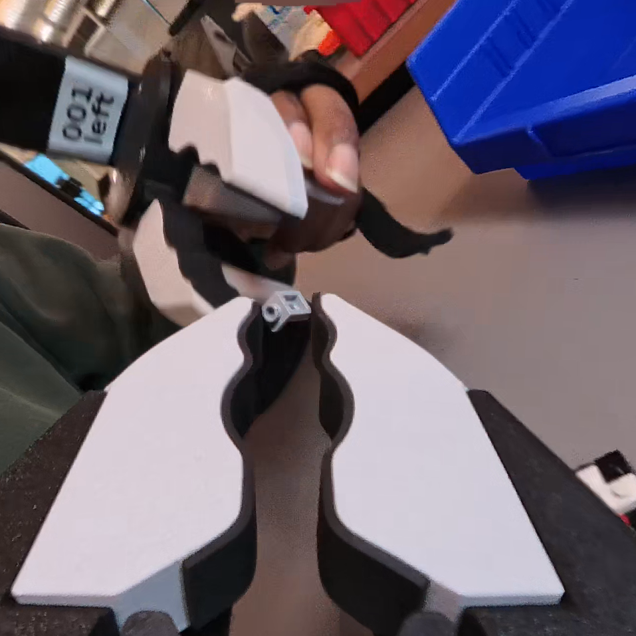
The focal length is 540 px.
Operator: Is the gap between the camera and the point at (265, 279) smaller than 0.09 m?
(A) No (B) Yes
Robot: A
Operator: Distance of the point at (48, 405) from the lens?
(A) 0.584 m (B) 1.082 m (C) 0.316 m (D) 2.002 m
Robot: C
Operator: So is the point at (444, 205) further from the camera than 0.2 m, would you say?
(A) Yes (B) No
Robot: A
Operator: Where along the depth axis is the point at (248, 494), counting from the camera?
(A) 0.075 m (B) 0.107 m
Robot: A
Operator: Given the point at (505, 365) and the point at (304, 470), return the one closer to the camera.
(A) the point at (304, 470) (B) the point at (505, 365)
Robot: B
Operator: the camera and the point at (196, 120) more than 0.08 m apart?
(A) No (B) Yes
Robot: B
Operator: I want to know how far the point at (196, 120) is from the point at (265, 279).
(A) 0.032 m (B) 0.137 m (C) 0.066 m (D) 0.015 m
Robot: C
